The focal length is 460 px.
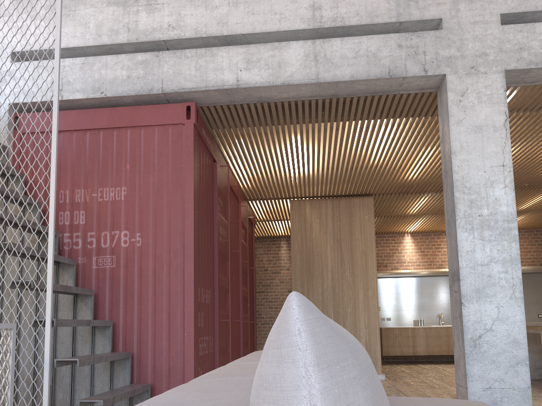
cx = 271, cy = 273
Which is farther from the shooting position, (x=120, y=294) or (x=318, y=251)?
(x=318, y=251)

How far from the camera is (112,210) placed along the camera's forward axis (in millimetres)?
4613

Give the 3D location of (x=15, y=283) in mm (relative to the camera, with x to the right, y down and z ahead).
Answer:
(-1894, 76, 3443)

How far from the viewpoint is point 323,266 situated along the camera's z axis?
8.14 metres

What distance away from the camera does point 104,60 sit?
4668mm

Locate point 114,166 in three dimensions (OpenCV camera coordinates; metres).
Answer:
(-1.58, -1.07, 4.66)

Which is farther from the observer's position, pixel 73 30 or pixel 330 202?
pixel 330 202

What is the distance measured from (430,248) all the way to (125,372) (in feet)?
31.2

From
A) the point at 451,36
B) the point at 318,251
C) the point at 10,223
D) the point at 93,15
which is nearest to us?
the point at 10,223

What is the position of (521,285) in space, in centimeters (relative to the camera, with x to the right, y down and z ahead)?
(218, 11, 405)

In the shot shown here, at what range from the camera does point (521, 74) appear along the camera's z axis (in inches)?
172

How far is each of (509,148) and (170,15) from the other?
3519mm

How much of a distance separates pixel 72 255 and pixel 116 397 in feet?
5.69

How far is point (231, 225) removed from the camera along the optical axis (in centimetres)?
680

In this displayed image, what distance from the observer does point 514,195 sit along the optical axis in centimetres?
414

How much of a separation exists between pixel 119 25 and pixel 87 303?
2822 mm

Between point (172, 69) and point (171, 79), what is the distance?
0.10m

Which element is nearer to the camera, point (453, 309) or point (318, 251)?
point (453, 309)

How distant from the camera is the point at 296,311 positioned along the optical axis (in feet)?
1.52

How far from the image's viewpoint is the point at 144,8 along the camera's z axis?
185 inches

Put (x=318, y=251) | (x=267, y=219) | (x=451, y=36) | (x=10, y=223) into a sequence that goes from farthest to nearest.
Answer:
(x=267, y=219) > (x=318, y=251) > (x=451, y=36) > (x=10, y=223)

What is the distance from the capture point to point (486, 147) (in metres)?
4.21

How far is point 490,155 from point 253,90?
2312mm
